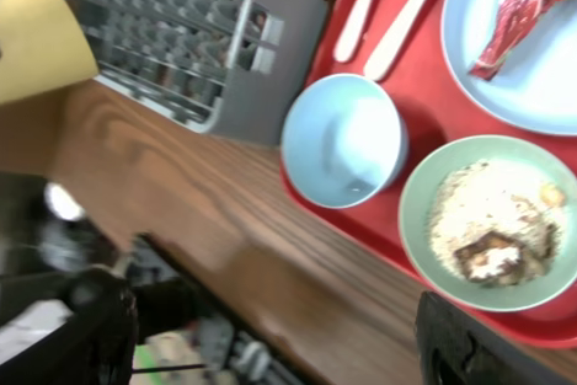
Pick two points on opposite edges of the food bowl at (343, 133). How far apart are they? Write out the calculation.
Actual span ≈ 11.4 cm
Edges: (306, 89), (375, 192)
Span in the image = √((375 - 306)² + (192 - 89)²) = 124 px
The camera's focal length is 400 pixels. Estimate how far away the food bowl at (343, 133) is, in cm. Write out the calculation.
Depth = focal length × actual span / span in the image = 400 × 11.4 / 124 = 36.8 cm
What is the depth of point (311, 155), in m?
0.399
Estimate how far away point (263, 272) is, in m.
0.458
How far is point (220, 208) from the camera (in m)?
0.512
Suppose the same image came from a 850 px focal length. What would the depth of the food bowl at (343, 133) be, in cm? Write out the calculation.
Depth = focal length × actual span / span in the image = 850 × 11.4 / 124 = 78.1 cm
